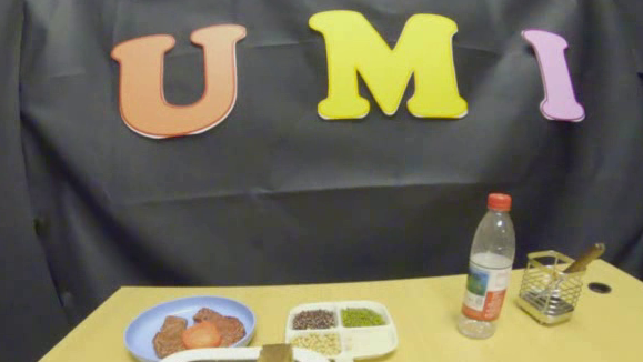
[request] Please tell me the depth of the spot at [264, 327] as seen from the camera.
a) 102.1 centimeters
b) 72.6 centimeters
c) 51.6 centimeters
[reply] c
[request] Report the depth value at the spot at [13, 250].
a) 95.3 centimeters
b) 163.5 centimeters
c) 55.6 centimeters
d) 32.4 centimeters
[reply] c
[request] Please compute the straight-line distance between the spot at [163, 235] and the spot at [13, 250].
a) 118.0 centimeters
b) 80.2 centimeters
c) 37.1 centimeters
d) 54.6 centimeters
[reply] c
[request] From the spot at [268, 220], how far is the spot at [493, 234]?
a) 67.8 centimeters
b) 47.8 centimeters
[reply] b
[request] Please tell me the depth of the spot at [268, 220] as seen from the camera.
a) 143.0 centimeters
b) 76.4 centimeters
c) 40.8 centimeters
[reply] b
